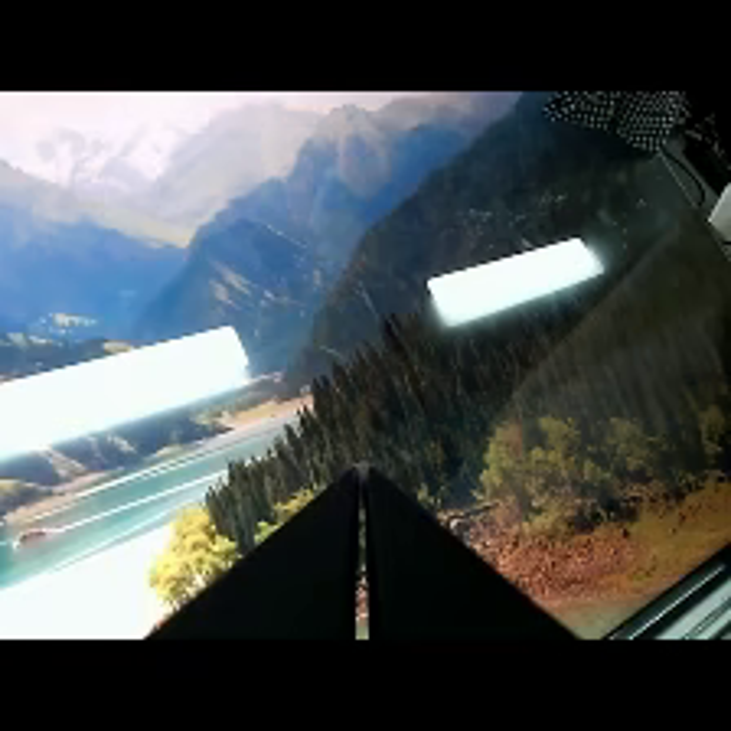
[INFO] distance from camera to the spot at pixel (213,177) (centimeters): 75.7
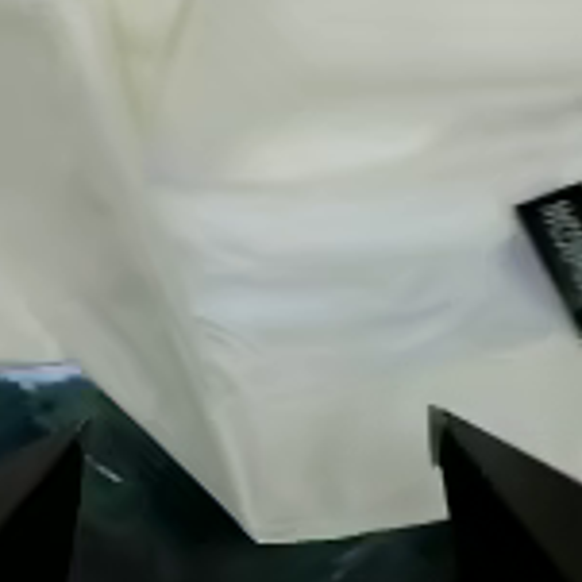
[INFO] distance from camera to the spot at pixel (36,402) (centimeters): 25.8
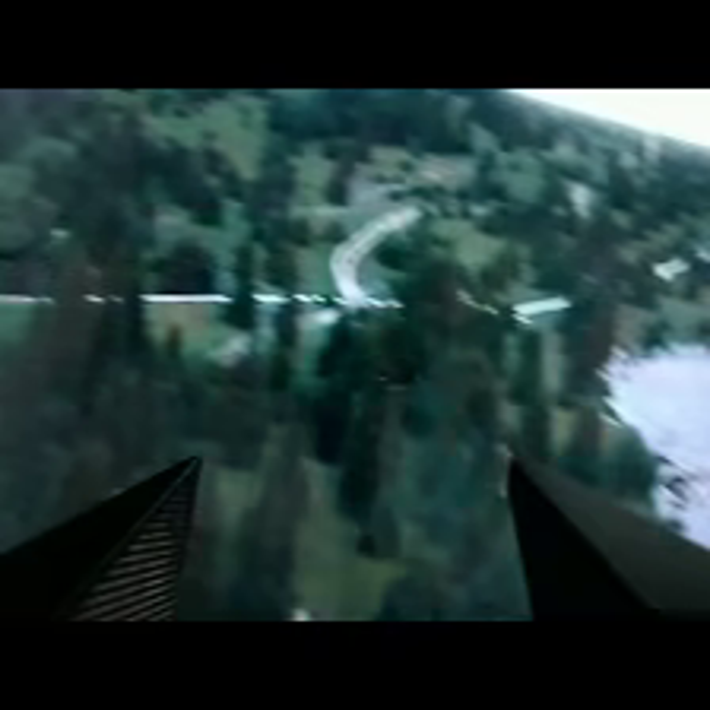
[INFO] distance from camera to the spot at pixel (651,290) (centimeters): 38.0
